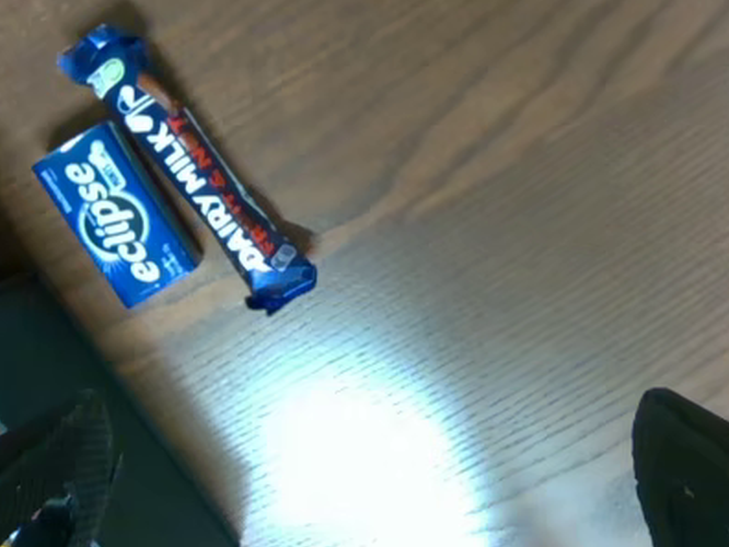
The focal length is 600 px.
Estimate the straight-line distance from the gripper tips to the blue Eclipse box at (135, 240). A rough figure will do. Answer in a sentence. From the end effector fingertips to the blue Eclipse box it is 20 cm.
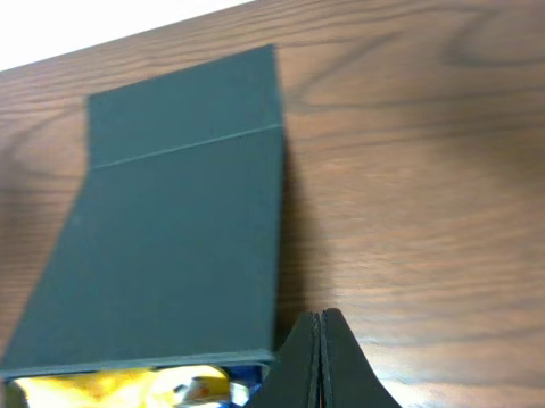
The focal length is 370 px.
Estimate the straight-line distance from the gripper tips to the lid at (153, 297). A rough figure will do. Answer in a sentence. From the end effector fingertips to the lid it is 19 cm.
